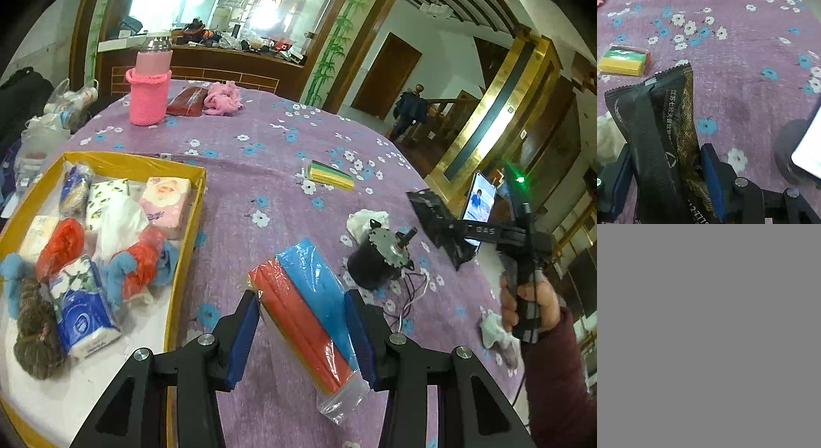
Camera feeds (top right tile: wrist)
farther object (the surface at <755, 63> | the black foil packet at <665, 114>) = the surface at <755, 63>
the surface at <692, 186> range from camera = 3.9 in
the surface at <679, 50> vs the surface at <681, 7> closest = the surface at <679, 50>
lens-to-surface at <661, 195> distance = 3.3 in
